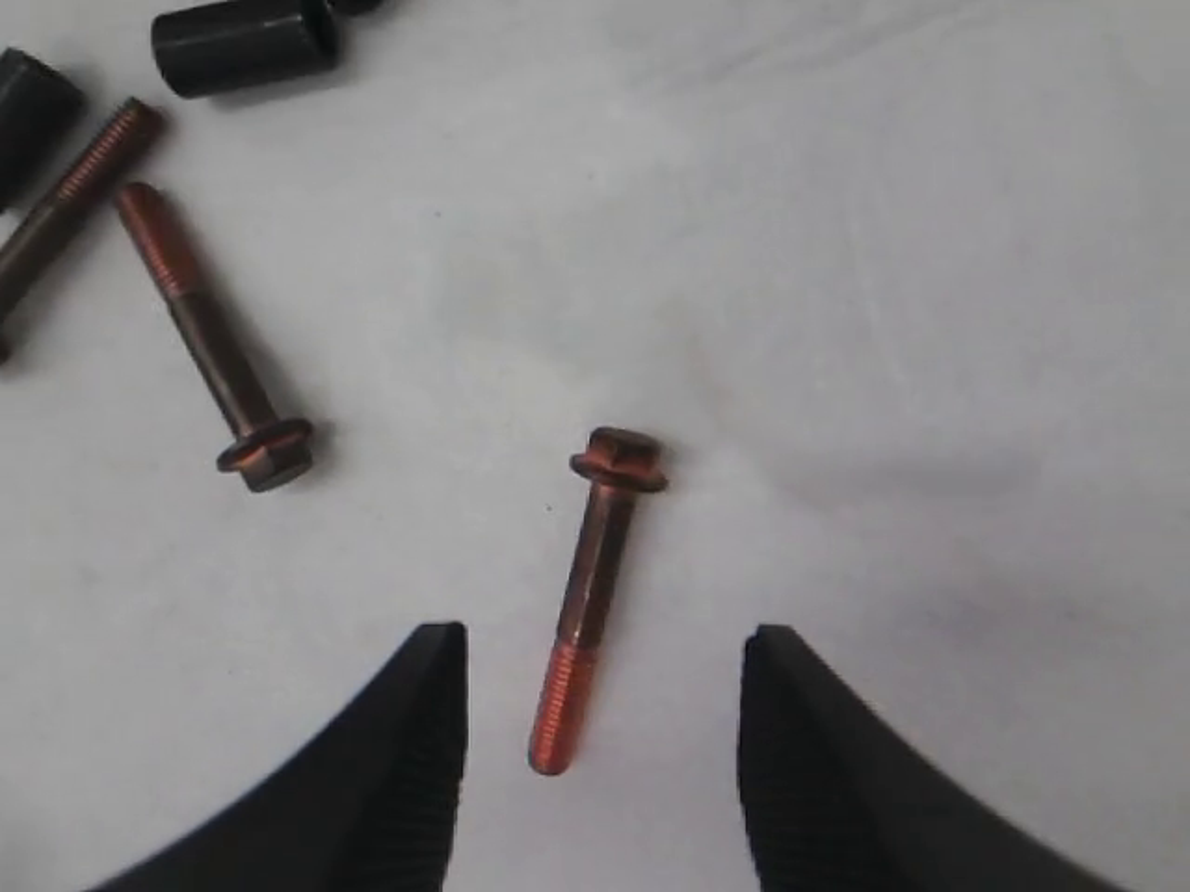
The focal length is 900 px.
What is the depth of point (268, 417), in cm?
18.8
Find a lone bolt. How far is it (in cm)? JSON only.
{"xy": [595, 595], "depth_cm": 18.2}
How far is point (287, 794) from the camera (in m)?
0.076
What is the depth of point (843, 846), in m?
0.081
